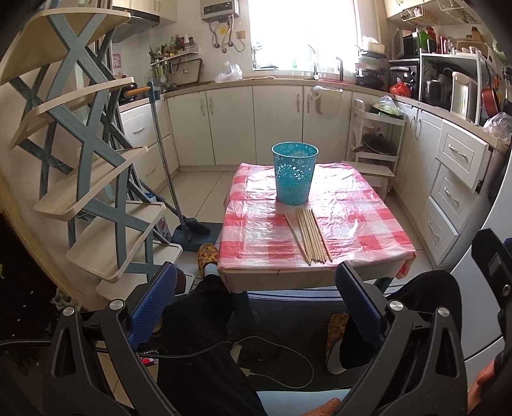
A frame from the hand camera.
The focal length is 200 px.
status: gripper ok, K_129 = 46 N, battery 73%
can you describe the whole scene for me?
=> it's a kitchen with cream cabinets along the walls, a bright window at the back and cluttered counters. in the middle is a low table with a red-and-white checked cover, holding a teal basket and a few thin sticks. dark gripper parts with blue pads show in the foreground, and there's a staircase with wooden treads on the left.
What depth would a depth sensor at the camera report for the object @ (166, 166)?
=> 717 mm.
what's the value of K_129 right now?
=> 46 N
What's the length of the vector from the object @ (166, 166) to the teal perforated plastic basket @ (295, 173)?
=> 507 mm.
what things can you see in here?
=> there's a table with a checked cover, a teal basket, some thin sticks, cream cabinets, a spiral-looking staircase, a window and a cluttered counter.
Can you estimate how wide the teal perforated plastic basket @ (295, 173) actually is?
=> 107 mm.
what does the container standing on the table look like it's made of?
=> perforated plastic
